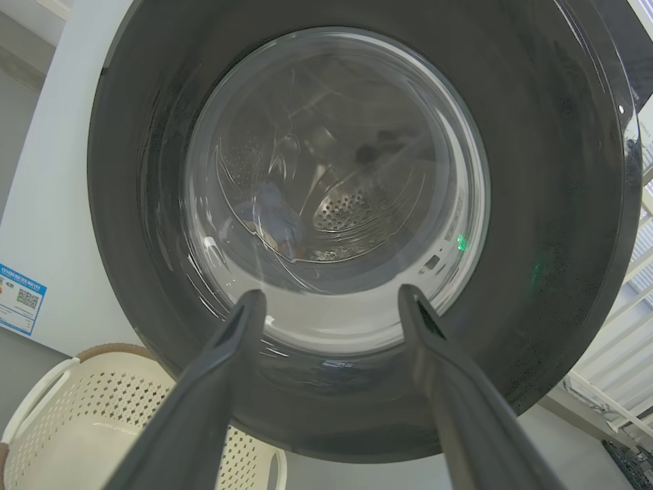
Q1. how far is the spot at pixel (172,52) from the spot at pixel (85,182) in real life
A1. 0.19 m.

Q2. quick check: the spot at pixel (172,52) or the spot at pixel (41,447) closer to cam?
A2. The spot at pixel (172,52).

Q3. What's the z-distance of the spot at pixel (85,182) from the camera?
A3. 0.37 m.

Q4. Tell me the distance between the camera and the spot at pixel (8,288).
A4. 0.44 m.

